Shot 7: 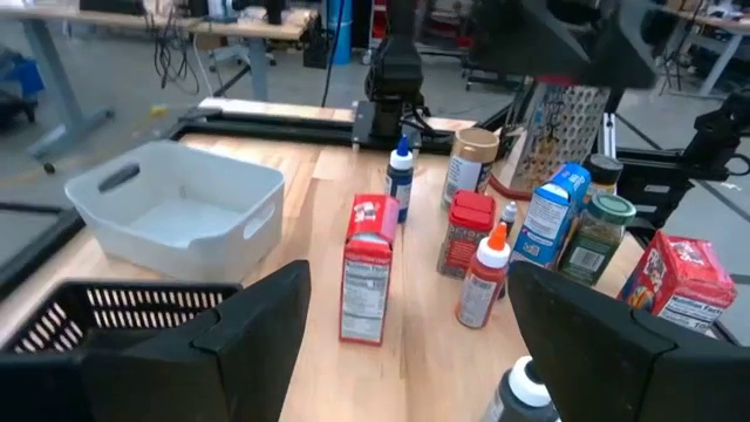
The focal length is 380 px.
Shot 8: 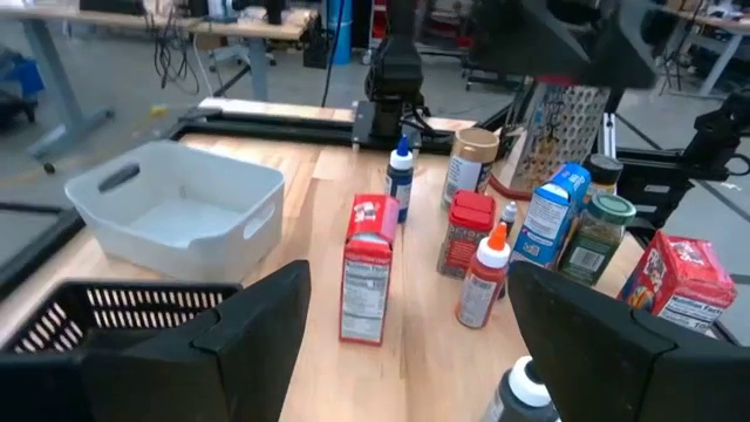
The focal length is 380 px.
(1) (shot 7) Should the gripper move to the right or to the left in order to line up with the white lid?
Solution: right
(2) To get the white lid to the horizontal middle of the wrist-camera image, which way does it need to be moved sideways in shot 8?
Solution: left
